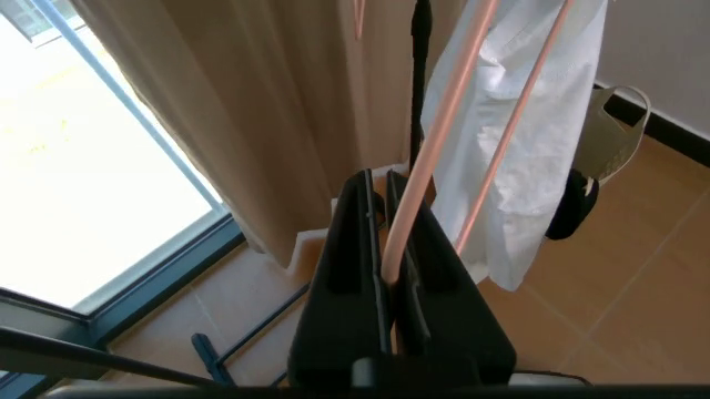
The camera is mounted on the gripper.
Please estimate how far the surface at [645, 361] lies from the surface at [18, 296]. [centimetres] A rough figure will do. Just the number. 172
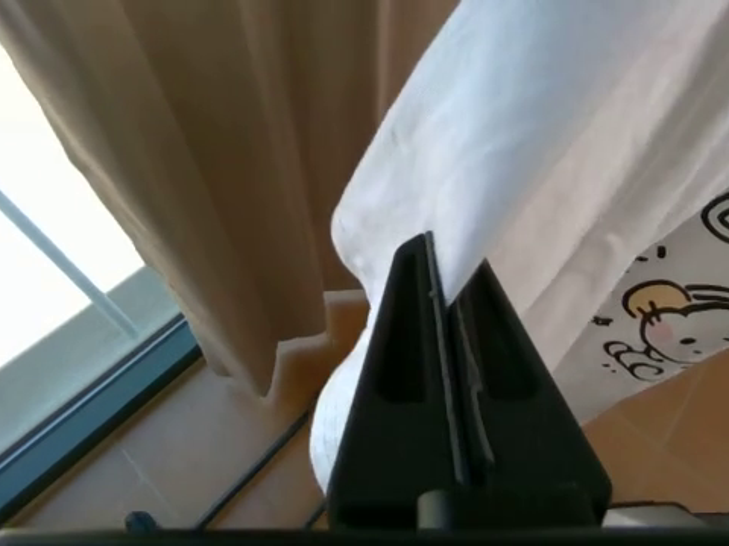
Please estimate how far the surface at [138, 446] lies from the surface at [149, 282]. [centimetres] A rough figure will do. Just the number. 37
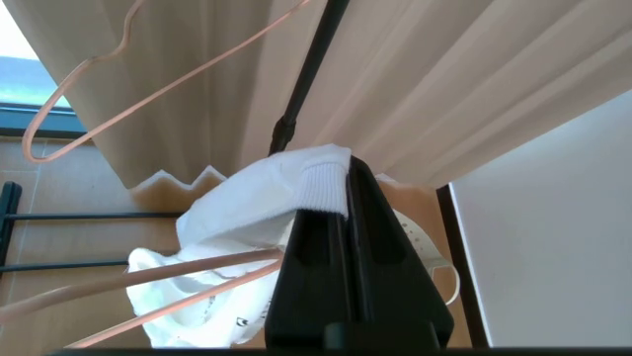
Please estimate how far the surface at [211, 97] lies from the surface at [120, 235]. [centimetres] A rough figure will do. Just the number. 64
